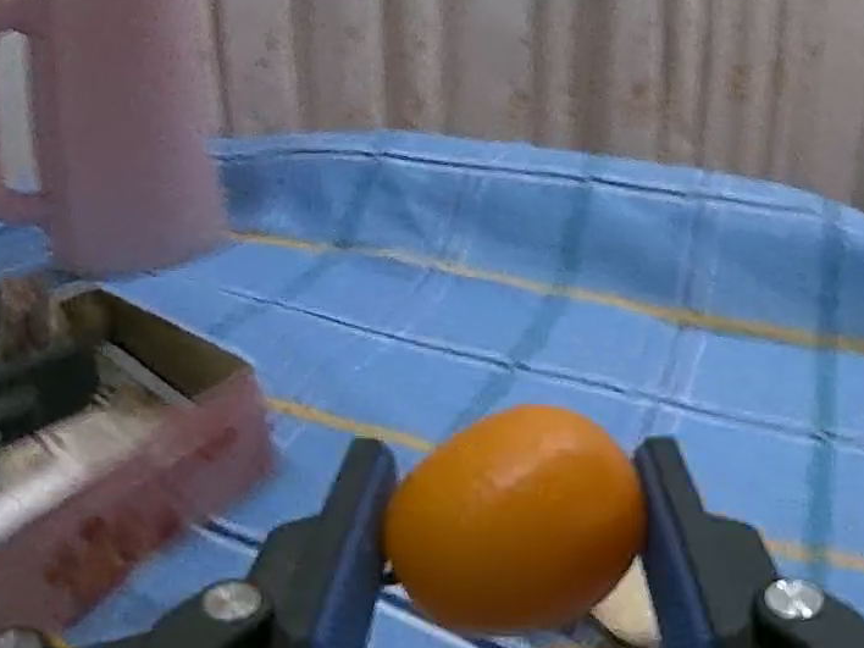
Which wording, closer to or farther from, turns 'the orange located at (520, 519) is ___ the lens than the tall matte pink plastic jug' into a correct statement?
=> closer to
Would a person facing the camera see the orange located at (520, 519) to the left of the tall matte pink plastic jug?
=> yes
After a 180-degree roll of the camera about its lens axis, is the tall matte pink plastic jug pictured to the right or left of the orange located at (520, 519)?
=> right
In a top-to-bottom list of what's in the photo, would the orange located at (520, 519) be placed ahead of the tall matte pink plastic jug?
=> no
